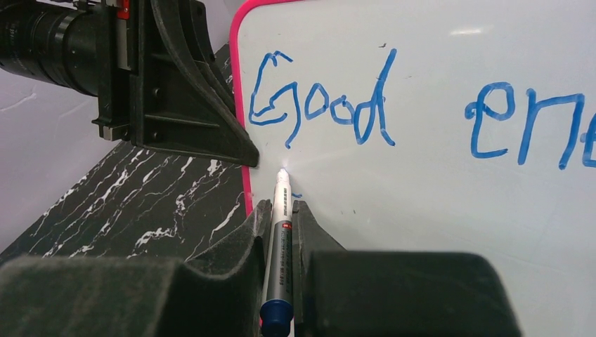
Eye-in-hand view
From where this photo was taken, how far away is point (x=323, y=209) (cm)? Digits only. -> 20.2
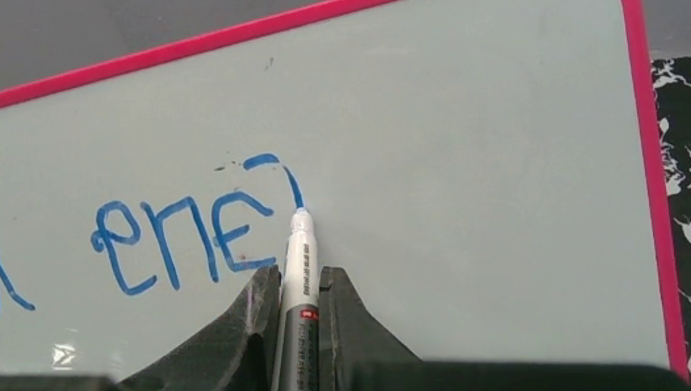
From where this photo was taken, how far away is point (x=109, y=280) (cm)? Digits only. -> 21.5
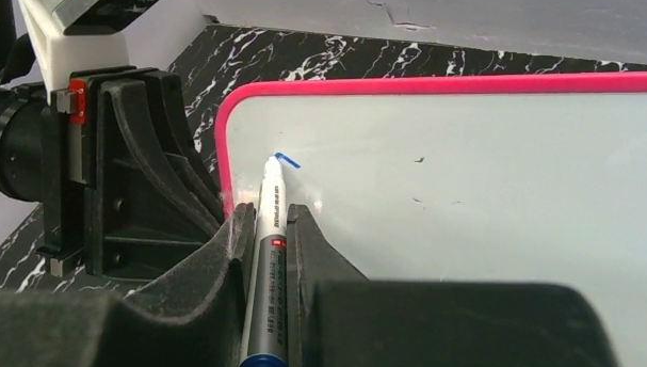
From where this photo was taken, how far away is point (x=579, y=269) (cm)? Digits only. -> 16.7
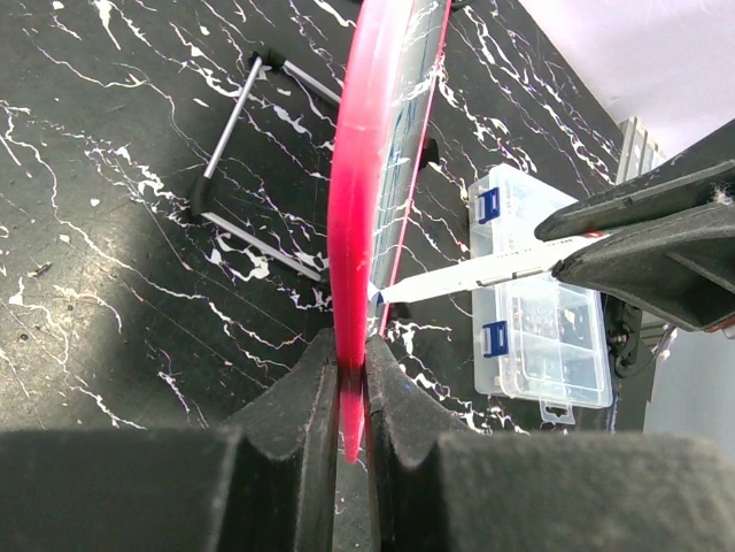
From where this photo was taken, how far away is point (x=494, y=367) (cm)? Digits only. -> 39.1
